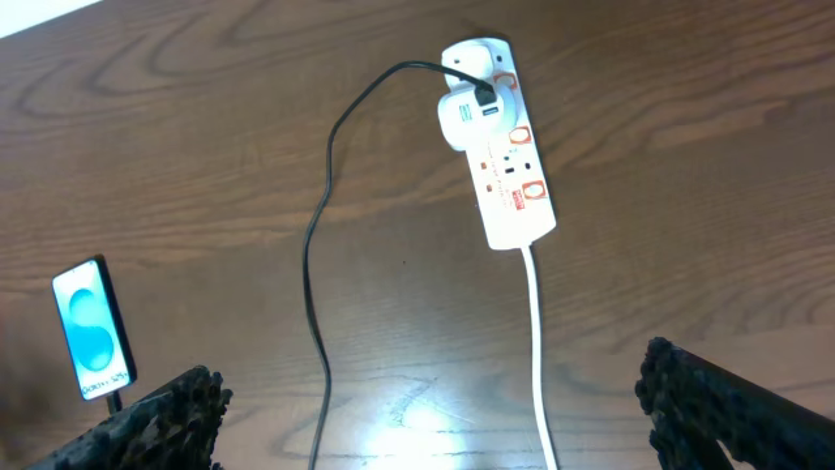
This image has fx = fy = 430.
Question: From the fingertips, how far forward (along the gripper axis) is the socket at pixel 502,157? (Unit: mm)
Answer: 323

Question: From the fingertips, how far forward (along the gripper axis) is the white plug at pixel 463,110? (Unit: mm)
Answer: 316

Question: Is it a move to the right to line the TCP up with the white plug at pixel 463,110?
Answer: yes

Question: What up/down adjustment of the end effector, in its own frame, centers it on the white plug at pixel 463,110? (Unit: mm)
Answer: 14 up

